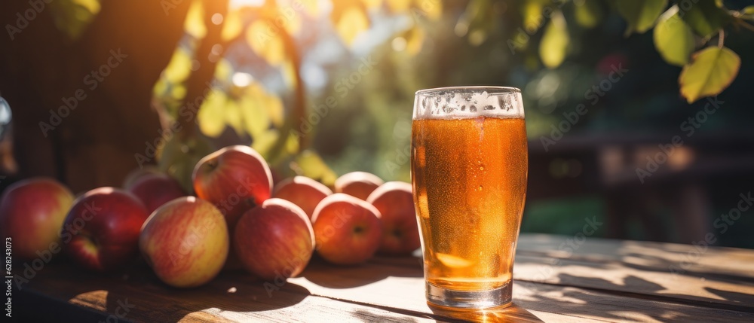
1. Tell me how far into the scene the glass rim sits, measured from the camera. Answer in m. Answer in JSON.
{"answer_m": 0.53}
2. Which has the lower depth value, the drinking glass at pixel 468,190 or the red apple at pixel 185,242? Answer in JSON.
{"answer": "drinking glass"}
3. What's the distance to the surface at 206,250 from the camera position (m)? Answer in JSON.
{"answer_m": 0.62}
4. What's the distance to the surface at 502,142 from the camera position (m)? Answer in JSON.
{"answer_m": 0.53}
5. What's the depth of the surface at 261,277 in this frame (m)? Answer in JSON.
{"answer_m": 0.64}
